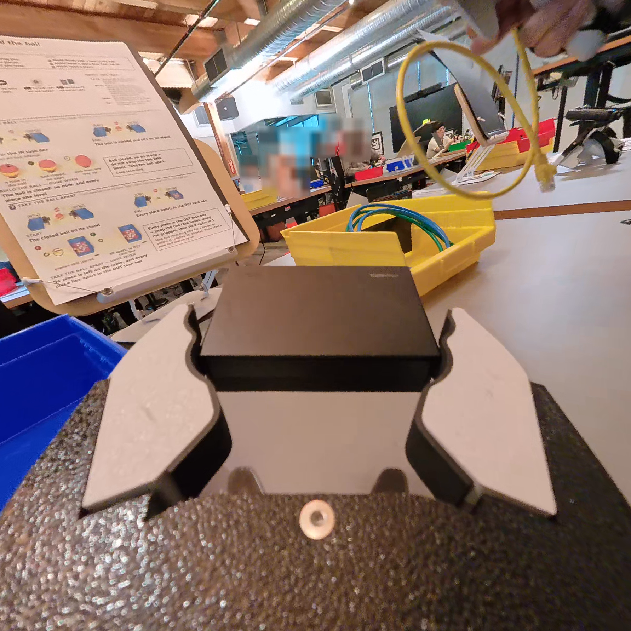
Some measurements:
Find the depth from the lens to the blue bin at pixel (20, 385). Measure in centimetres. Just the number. 32.5
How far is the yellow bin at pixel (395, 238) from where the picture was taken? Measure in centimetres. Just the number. 33.4
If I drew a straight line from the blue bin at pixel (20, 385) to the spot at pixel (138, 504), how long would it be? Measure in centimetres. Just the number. 40.6
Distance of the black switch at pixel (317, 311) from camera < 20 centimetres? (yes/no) yes
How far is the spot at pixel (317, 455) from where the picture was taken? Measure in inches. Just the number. 8.2
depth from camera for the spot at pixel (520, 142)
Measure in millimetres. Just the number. 1247
